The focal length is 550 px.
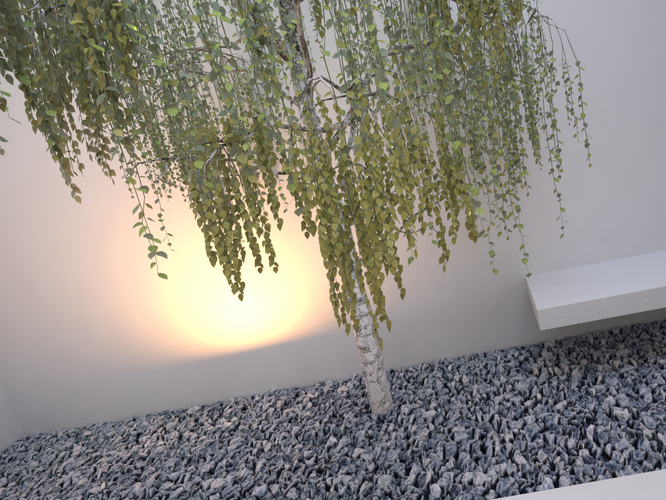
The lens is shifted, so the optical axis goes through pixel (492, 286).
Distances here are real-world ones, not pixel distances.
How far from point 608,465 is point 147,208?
9.20 feet

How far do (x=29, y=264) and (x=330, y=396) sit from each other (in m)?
1.89

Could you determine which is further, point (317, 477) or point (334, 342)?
point (334, 342)

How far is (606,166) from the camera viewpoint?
3038 mm

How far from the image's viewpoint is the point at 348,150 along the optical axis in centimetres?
176

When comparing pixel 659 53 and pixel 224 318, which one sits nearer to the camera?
pixel 659 53

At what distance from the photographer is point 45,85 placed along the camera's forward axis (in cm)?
148

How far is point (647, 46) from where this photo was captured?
2.89 metres

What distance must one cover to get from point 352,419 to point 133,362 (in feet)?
5.16

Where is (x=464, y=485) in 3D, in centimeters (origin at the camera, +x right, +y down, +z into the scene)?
(-7, 73, 202)

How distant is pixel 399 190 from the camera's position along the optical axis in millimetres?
1419

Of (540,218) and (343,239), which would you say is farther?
(540,218)

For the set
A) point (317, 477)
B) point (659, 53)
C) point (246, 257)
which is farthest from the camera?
point (246, 257)

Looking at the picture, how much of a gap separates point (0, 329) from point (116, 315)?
0.69m

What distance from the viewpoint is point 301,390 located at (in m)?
3.25

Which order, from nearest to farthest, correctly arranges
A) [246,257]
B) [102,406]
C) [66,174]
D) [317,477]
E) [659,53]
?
[66,174]
[317,477]
[659,53]
[246,257]
[102,406]

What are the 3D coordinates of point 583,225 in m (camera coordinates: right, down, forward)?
(0.54, -0.35, 3.11)

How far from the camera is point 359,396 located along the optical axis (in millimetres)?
3022

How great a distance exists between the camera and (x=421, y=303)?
10.5 feet

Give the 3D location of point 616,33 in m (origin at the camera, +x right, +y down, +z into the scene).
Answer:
(0.65, -1.33, 2.87)

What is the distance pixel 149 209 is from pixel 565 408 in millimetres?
2529

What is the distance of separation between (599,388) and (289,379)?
6.19 feet

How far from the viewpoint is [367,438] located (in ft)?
8.31
